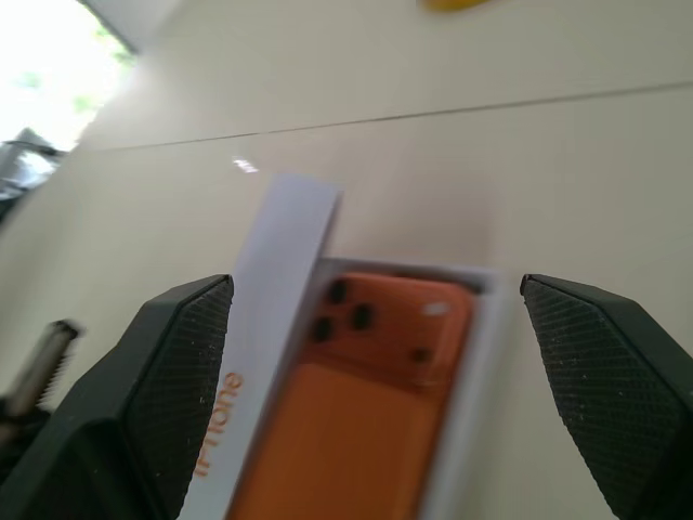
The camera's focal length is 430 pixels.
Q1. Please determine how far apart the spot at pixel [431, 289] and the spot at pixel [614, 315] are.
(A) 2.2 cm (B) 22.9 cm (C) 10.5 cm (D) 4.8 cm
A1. (C) 10.5 cm

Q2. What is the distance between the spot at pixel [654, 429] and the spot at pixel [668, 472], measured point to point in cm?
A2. 0.6 cm

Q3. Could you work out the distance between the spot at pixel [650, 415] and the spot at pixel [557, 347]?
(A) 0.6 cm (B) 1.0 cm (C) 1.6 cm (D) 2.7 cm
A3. (D) 2.7 cm

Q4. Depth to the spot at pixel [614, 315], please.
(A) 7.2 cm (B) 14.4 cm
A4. (A) 7.2 cm

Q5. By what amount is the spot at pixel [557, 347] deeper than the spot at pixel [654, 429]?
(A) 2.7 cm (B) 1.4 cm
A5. (A) 2.7 cm

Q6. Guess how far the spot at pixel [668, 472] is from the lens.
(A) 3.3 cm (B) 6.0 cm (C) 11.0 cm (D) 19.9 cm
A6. (B) 6.0 cm

